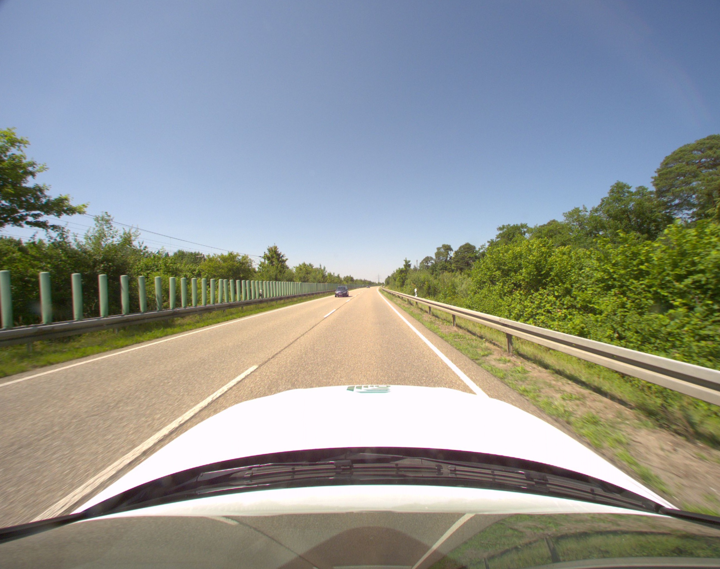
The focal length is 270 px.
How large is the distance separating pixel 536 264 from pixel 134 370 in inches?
476

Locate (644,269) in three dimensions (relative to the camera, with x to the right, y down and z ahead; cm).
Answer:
(627, -30, 605)

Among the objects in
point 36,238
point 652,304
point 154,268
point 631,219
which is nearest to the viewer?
point 652,304

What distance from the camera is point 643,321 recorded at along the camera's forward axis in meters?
5.48

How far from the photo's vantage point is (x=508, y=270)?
41.7ft

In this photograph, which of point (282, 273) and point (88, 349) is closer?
point (88, 349)

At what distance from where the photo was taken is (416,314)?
13716 mm

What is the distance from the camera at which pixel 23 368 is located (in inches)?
199

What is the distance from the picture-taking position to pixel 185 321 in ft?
36.7

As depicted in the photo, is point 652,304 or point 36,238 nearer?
point 652,304

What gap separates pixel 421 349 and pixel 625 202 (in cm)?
3737

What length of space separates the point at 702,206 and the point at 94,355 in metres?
47.1

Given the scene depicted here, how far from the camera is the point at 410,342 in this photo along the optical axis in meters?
7.06

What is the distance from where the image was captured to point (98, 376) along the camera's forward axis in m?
4.71

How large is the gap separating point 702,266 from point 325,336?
839 centimetres

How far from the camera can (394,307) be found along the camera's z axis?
17.9m

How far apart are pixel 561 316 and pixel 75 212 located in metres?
16.0

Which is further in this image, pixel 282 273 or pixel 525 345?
pixel 282 273

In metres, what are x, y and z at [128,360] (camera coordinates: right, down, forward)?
(-5.13, 1.65, 5.84)

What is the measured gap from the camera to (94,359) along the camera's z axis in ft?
19.2

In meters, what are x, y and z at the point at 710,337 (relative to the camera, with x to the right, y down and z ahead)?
(5.79, 0.90, 4.52)

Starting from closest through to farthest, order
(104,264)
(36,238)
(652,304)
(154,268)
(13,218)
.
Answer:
(652,304) → (13,218) → (36,238) → (104,264) → (154,268)

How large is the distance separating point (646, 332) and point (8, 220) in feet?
55.4
